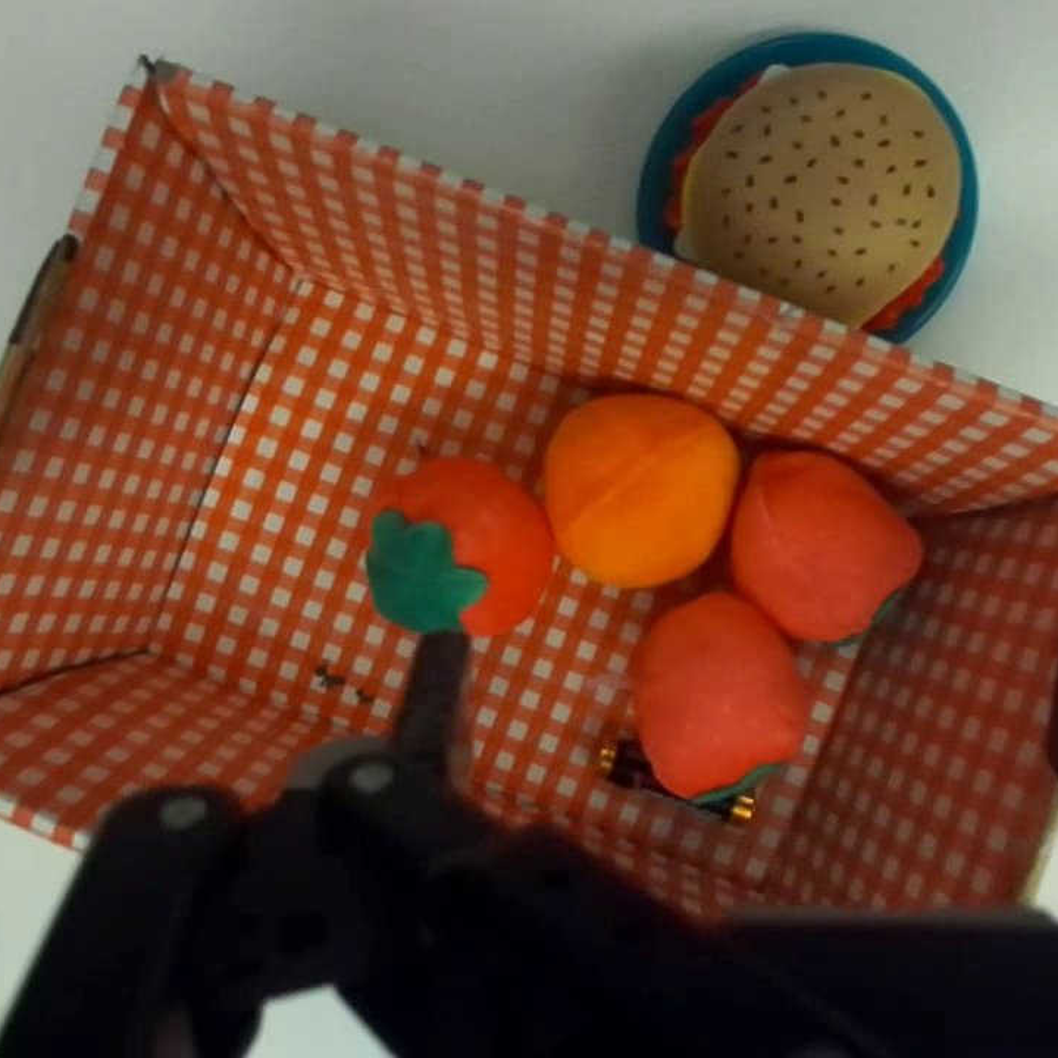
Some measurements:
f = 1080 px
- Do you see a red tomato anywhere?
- Yes
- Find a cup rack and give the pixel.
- Not found
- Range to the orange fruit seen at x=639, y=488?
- 301 mm
